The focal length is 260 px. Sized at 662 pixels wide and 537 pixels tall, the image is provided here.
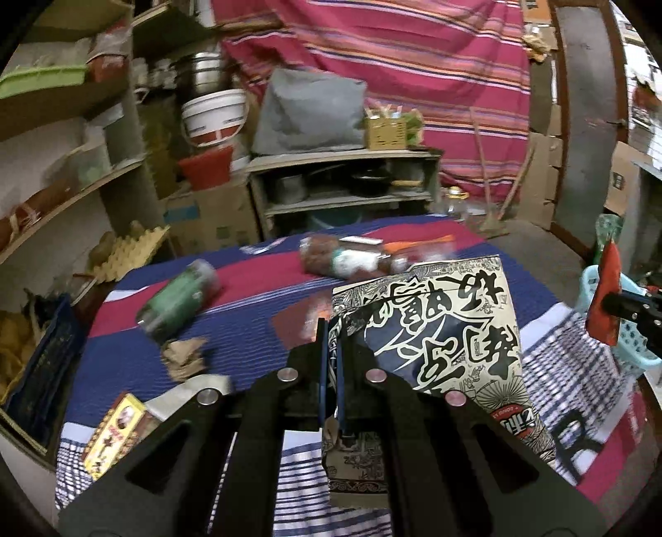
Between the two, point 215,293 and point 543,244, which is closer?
point 215,293

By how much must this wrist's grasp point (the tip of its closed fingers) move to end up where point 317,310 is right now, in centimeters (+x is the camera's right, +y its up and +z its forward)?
(-1.4, -1.6, 14.0)

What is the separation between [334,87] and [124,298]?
944 millimetres

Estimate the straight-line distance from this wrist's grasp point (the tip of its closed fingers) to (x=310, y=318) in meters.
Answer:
0.140

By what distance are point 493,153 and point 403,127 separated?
2.875 feet

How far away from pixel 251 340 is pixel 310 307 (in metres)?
0.080

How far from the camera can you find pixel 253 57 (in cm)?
90.2

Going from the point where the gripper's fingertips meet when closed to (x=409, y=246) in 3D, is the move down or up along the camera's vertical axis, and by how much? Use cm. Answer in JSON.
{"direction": "up", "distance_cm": 5.4}

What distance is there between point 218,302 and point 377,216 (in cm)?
102.0

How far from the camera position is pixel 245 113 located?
37.27 inches

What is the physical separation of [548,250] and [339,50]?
5.461ft

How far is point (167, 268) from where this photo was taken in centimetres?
39.9

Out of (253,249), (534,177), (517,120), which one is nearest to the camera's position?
(253,249)

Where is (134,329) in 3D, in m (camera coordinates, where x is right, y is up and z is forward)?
(-0.293, -0.100, 0.289)

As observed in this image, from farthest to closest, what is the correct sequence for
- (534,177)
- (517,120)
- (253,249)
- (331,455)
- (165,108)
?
(534,177) > (517,120) > (165,108) > (253,249) > (331,455)

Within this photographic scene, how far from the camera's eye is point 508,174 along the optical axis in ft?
4.450

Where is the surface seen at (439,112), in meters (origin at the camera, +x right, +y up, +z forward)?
(0.602, 0.840, 1.152)

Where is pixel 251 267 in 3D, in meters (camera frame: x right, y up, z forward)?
(-0.124, -0.007, 0.387)

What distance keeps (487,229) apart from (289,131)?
1.255 metres

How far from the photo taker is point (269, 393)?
69 mm

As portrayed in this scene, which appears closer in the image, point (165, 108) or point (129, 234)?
point (129, 234)

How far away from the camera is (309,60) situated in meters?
0.930

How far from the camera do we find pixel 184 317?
28.8 cm

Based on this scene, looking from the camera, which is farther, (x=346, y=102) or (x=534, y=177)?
(x=534, y=177)

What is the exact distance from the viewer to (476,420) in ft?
0.175

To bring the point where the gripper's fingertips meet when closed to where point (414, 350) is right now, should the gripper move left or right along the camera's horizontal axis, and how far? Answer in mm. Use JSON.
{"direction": "right", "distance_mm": 38}

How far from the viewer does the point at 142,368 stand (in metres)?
0.236
